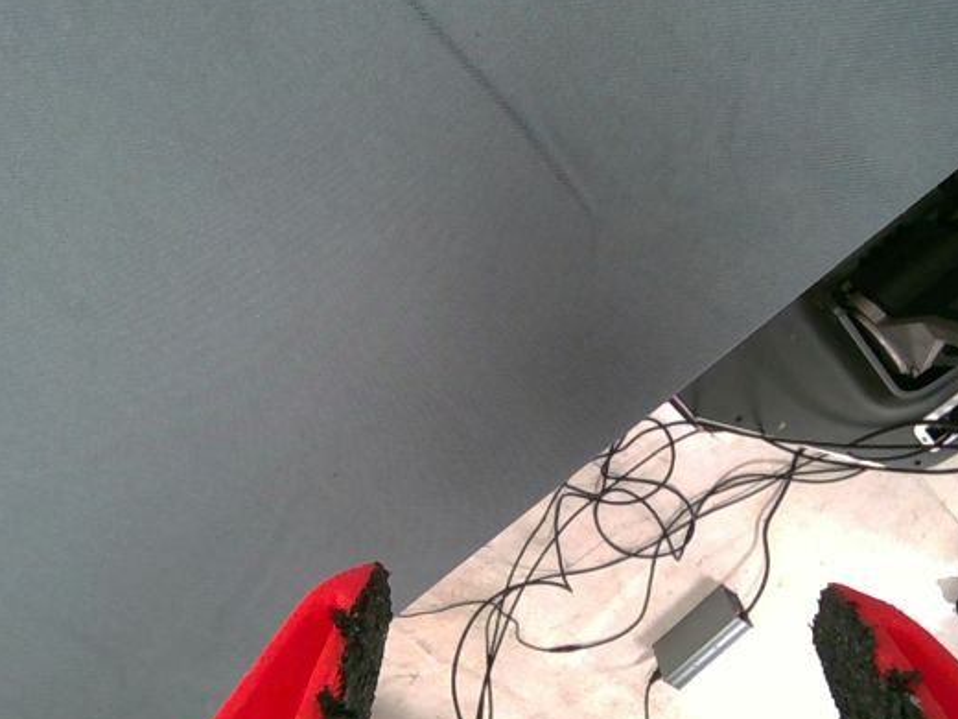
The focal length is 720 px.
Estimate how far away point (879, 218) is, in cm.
23.0
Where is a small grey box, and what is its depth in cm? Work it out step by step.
Pixel: (700, 636)
Endpoints: (655, 676), (739, 601)
Size in pixels = √((739 - 655)² + (676 - 601)²) = 113 px
Real size ≈ 23.4 cm
Distance = focal length × real size / size in pixels = 720 × 23.4 / 113 = 149.1 cm
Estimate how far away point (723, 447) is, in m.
1.30
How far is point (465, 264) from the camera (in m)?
0.23
